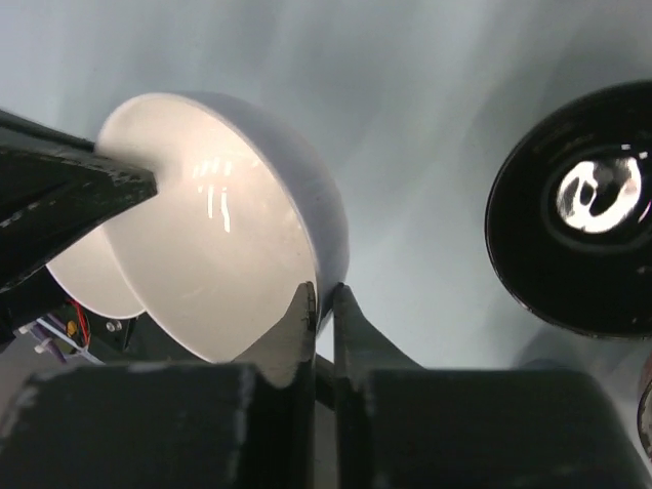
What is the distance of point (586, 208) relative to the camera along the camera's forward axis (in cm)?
20.8

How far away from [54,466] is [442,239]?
0.244m

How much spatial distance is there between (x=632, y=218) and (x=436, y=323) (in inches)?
5.07

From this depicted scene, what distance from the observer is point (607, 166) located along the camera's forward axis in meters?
0.199

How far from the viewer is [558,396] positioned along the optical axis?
1.30 inches

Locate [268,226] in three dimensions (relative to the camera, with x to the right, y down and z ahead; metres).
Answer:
(-0.027, -0.009, 0.190)

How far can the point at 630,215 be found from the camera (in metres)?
0.201

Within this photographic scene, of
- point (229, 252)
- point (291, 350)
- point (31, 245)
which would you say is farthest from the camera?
point (229, 252)

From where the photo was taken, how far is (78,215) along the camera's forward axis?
0.552 ft

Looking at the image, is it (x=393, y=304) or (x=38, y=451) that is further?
(x=393, y=304)

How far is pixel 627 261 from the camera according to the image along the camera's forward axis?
0.200 m

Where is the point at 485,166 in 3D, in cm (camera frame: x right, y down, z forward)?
(9.2, -4.5, 23.1)

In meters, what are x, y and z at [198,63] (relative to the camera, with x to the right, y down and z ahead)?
(-0.087, -0.124, 0.274)

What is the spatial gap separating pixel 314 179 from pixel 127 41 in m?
0.240

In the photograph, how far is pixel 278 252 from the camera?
0.190m

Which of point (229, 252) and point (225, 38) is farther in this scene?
point (225, 38)

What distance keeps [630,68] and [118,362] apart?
0.477 meters

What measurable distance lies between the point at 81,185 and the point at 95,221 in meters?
0.020

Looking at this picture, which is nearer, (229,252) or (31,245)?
(31,245)

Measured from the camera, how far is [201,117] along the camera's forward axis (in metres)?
0.161

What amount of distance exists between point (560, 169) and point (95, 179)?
0.218 metres

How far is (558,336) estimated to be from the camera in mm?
248

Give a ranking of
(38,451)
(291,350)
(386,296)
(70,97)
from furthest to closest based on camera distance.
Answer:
(70,97) → (386,296) → (291,350) → (38,451)
